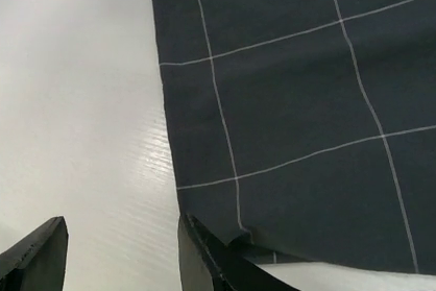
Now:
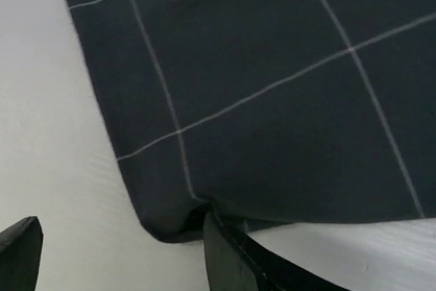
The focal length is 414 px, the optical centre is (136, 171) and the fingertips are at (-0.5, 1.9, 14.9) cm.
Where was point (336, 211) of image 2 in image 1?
[352, 257]
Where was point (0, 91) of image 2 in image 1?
[60, 137]
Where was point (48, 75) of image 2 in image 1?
[107, 127]
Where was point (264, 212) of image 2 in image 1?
[295, 249]
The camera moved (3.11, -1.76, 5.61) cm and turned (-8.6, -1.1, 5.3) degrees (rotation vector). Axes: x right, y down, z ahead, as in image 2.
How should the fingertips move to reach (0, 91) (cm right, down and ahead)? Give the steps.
In image 1: (60, 137)
Lens distortion: small
Without the rotation = (60, 137) rotated by (8.6, 1.1, -5.3) degrees = (61, 81)
Disparity in x = 61 − 0 = 61 px
Pixels from centre = 61 − 136 = -75 px
Depth = (focal length × move right − pixels from centre × move ahead) ÷ disparity = (414 × 3.11 − (-75) × 5.61) ÷ 61 = (1287.54 − (-420.75)) ÷ 61 = 1708.29 ÷ 61 = 28.0 cm
Right of the camera = (x − centre x) × depth ÷ focal length = (0 − 136) × 28.0 ÷ 414 = -9.2 cm
Down from the camera = (y − centre y) × depth ÷ focal length = (91 − 171) × 28.0 ÷ 414 = -5.4 cm
Offset = (right, down, depth) − fingertips = (-9.2, -5.4, 28.0) − (-0.5, 1.9, 14.9) = (-8.7, -7.3, 13.1) cm
Would closing now pinch that exact spot? no
